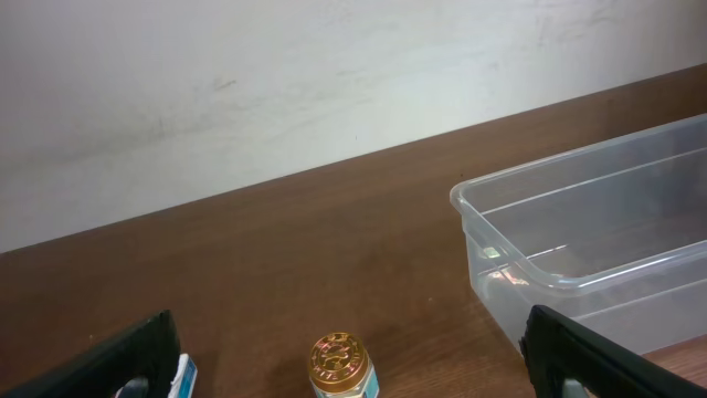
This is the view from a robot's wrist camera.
Q1. When adding a border on one side to centre the container seen at (586, 220), which side is left without a border, right or left?
A1. Left

Q2. If a printed copy of the photo were rotated by 180 degrees once, where would the container seen at (586, 220) be, left or right?
A2. Left

